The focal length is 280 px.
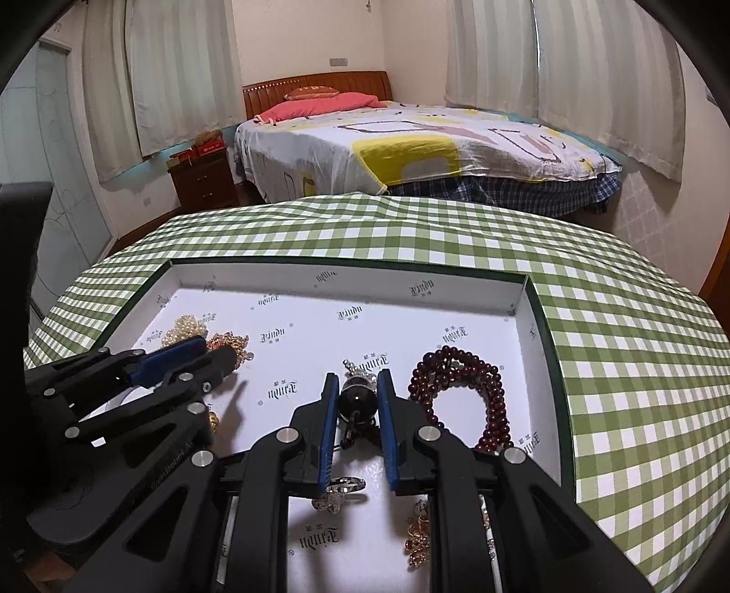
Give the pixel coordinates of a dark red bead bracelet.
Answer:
(461, 388)

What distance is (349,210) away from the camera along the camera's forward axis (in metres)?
0.363

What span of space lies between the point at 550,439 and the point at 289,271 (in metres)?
0.209

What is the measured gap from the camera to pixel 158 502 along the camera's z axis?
0.043 meters

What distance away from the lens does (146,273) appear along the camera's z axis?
29.9 centimetres

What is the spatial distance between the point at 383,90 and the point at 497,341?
284.2 cm

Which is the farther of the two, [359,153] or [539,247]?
[359,153]

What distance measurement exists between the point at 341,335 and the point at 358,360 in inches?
0.96

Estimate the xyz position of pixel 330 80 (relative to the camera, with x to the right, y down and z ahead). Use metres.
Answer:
(-0.224, -2.034, 1.805)

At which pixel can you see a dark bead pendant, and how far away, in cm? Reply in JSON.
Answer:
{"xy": [358, 402], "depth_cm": 11.2}

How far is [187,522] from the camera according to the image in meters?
0.039

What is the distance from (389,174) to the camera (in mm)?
427

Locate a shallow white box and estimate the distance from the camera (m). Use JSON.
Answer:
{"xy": [347, 274], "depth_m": 0.203}

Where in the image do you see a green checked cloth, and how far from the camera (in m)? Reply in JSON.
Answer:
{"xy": [593, 319], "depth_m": 0.174}

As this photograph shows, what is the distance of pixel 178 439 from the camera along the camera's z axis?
69 millimetres

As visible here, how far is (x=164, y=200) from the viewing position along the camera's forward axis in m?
1.831

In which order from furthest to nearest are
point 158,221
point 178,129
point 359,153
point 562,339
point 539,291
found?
point 158,221 → point 178,129 → point 359,153 → point 539,291 → point 562,339

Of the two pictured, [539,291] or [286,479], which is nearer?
[286,479]

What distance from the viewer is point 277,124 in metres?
1.327

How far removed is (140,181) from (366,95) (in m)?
1.942

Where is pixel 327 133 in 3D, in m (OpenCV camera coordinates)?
(-0.060, -0.388, 0.513)
